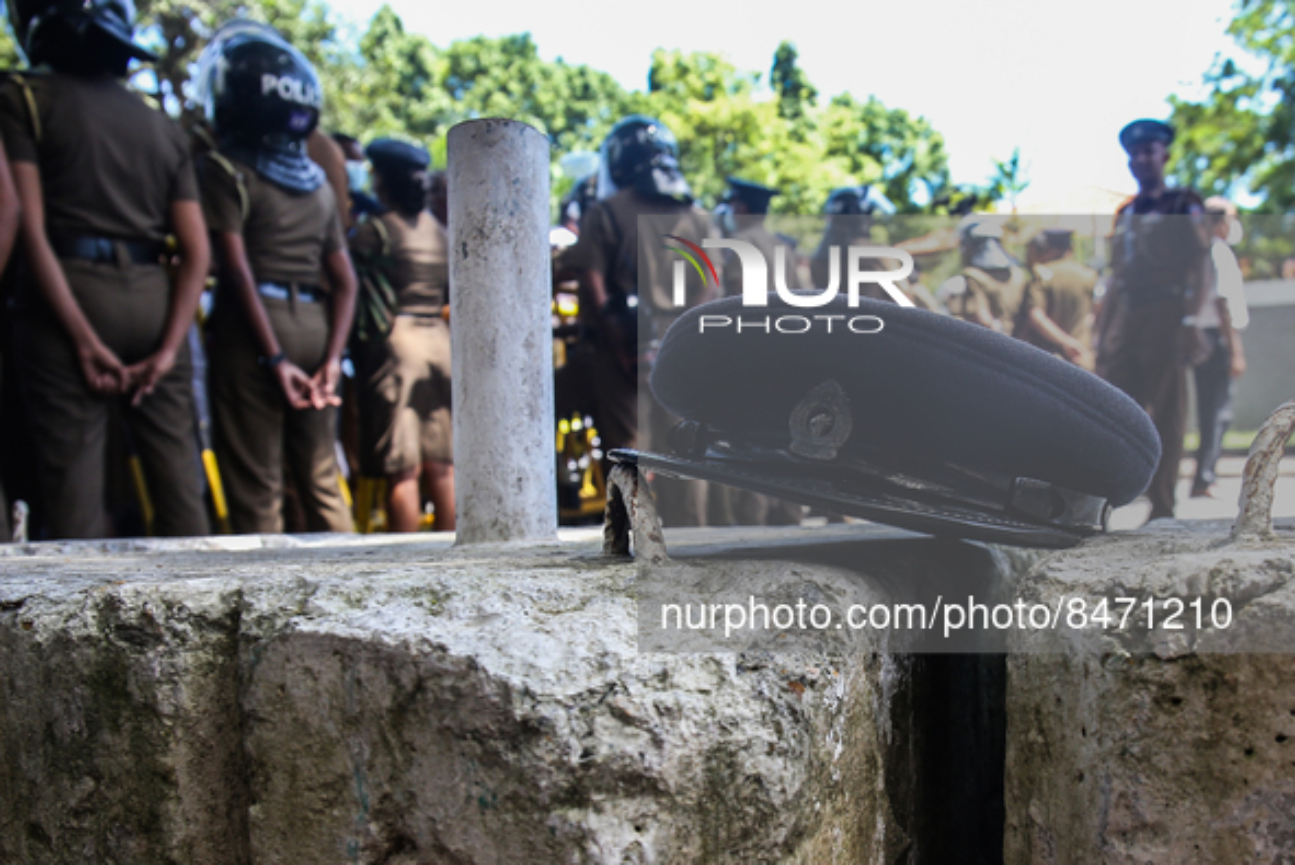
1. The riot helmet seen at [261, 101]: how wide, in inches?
About 8.9 inches
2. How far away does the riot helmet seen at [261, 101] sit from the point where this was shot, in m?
About 2.658 metres
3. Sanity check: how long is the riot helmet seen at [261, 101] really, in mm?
About 360 millimetres
